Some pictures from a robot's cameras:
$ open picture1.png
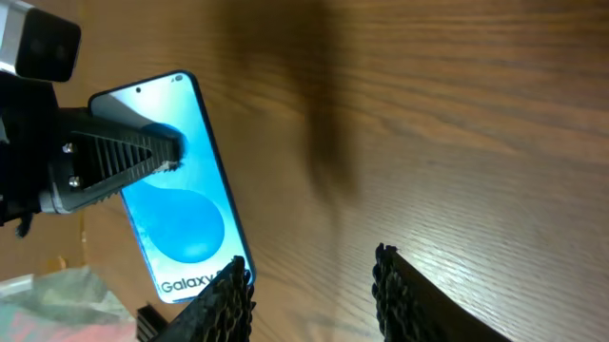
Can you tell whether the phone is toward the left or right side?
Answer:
left
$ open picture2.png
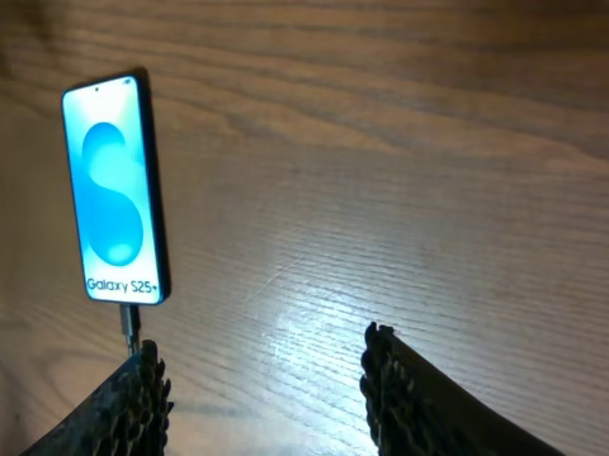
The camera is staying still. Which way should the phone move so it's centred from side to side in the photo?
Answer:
right
